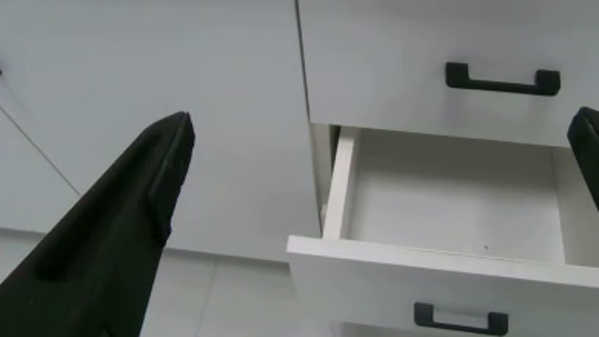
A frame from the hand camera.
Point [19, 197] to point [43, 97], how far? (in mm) 244
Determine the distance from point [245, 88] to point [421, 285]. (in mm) 288
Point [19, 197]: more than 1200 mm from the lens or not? nope
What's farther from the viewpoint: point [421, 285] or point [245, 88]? point [421, 285]
